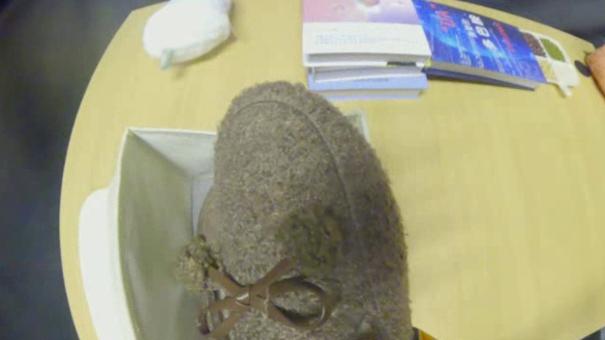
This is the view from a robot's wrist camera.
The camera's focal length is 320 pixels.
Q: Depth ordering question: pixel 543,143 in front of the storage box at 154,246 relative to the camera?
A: no
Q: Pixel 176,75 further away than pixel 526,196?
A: yes
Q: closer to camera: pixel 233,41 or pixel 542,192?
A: pixel 542,192
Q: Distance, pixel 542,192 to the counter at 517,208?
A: approximately 6.9 centimetres
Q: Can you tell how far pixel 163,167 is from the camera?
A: approximately 29.8 centimetres
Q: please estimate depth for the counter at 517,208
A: approximately 38.4 centimetres
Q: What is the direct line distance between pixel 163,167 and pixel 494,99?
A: approximately 49.5 centimetres
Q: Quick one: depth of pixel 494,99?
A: approximately 45.3 centimetres
